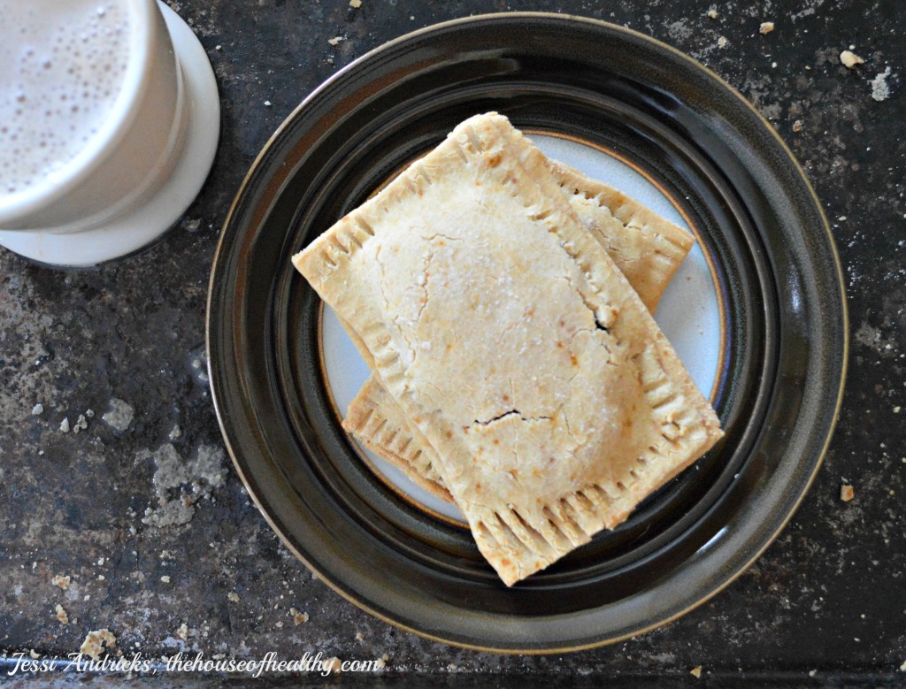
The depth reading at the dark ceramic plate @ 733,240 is 333 mm.
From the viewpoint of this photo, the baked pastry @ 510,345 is 295 mm away.
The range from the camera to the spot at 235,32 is 363 mm.
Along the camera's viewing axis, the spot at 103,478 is 369 mm out.
